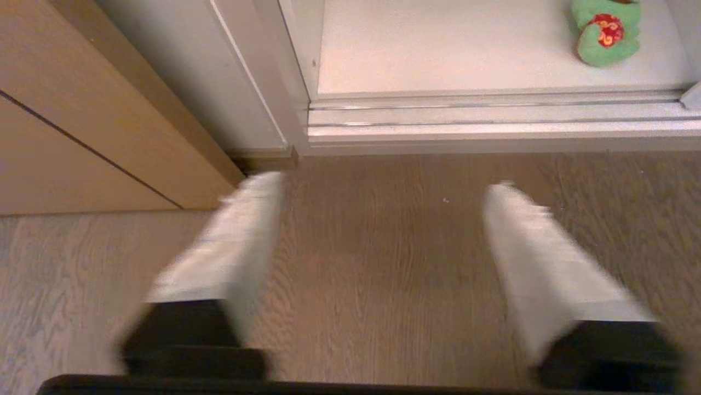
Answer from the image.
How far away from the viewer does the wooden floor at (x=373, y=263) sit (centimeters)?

70.5

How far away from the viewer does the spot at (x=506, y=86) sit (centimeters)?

73.0

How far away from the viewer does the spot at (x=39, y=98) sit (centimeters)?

41.1

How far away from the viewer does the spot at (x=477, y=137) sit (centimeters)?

72.6

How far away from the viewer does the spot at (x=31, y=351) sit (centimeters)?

70.4

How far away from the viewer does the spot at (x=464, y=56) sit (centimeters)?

76.1

